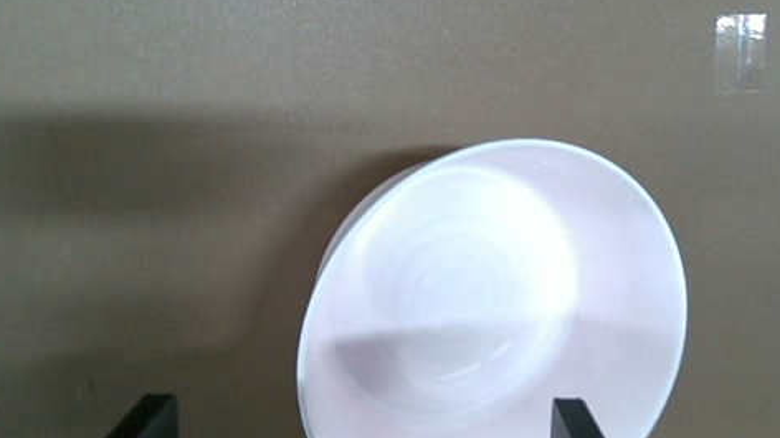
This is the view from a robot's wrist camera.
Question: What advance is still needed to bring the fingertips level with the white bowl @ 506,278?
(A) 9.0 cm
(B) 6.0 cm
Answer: (B)

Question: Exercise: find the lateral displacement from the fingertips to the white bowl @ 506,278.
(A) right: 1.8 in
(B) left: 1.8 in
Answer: (A)

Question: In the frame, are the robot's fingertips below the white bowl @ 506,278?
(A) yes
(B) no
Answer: (A)

